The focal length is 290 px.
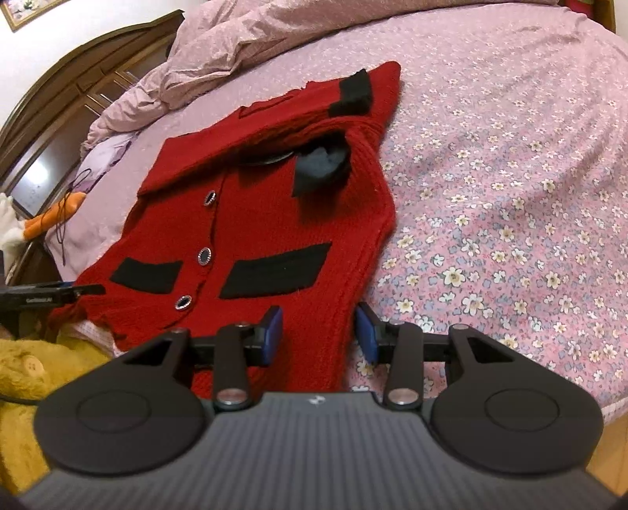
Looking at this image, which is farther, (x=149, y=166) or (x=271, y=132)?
(x=149, y=166)

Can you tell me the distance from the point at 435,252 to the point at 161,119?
112.0 cm

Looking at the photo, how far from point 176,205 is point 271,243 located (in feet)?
0.630

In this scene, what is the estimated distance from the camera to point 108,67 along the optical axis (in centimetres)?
123.6

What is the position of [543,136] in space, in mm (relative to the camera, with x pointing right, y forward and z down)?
(204, 194, -97)

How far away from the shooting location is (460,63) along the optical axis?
1.044ft

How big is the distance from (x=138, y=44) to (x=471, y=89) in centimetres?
217.9

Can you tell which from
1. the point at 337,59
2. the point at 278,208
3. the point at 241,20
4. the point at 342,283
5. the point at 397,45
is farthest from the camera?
the point at 241,20

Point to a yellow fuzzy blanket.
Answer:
[28, 376]

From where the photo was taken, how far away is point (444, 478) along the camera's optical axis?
0.032 m

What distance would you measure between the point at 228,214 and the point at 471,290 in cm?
26.3

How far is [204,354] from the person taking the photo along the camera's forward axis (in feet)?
0.287

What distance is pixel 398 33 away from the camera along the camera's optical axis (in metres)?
0.496

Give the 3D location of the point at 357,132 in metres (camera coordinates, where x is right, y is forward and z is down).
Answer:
(0.036, 0.255, -0.102)

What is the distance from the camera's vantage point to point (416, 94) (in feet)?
1.010

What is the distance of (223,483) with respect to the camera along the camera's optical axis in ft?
0.107

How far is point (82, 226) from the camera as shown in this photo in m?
0.611

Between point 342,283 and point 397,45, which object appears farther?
point 397,45

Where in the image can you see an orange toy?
(54, 214)

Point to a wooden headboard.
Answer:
[79,74]
